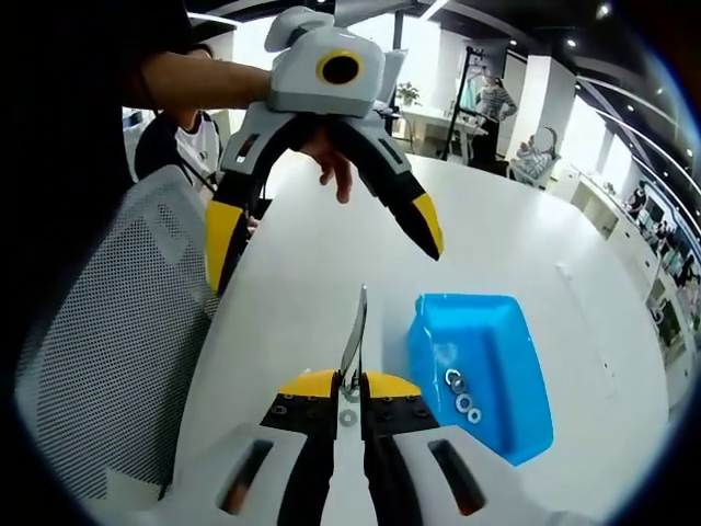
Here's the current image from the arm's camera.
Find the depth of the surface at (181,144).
45.8 cm
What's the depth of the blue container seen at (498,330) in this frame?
21.9 cm
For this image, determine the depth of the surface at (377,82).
12.0 cm
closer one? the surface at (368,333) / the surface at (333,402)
the surface at (333,402)
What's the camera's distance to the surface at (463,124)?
160.5 cm
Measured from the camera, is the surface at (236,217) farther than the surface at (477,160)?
no
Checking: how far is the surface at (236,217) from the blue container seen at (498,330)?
27.2 cm
